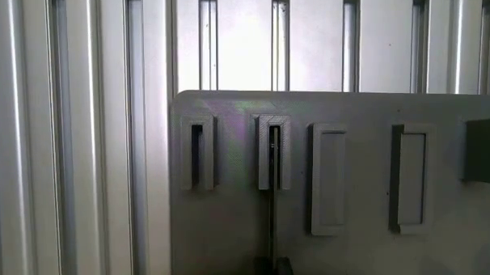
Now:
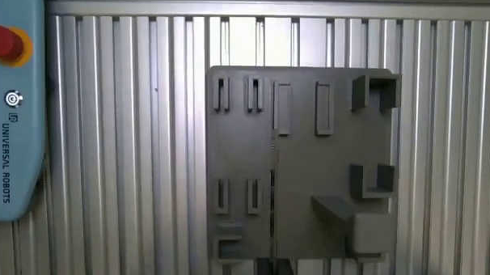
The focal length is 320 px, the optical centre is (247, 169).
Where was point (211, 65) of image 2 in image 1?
[180, 84]
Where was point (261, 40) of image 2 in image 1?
[282, 39]
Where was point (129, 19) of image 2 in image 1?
out of view
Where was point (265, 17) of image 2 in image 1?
out of view
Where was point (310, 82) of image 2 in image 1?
[382, 126]
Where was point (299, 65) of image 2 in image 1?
[358, 88]
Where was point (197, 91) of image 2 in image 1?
[153, 143]
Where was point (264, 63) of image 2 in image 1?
[287, 85]
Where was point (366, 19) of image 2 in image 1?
out of view
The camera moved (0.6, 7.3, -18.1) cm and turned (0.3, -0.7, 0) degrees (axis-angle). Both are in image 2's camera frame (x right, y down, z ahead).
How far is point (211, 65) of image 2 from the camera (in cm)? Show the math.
Same point in image 1: (180, 84)
Lens distortion: small
Without the rotation = (180, 84) rotated by (-0.3, 0.7, 0) degrees = (184, 86)
Parallax in x = 184 - 211 = -27 px
Pixels from centre = 184 - 247 = -63 px
Depth = (focal length × move right - pixels from centre × move ahead) / parallax = (320 × 0.6 - (-63) × (-18.1)) / (-27) = (192 - 1140.3) / (-27) = -948.3 / (-27) = 35.1 cm
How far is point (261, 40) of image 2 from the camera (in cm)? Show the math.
Same point in image 1: (282, 39)
Lens distortion: small
Without the rotation = (282, 39) rotated by (-0.3, 0.7, 0) degrees = (286, 41)
Parallax in x = 286 - 261 = 25 px
Pixels from centre = 286 - 247 = 39 px
Depth = (focal length × move right - pixels from centre × move ahead) / parallax = (320 × 0.6 - 39 × (-18.1)) / 25 = (192 - (-705.9)) / 25 = 897.9 / 25 = 35.9 cm
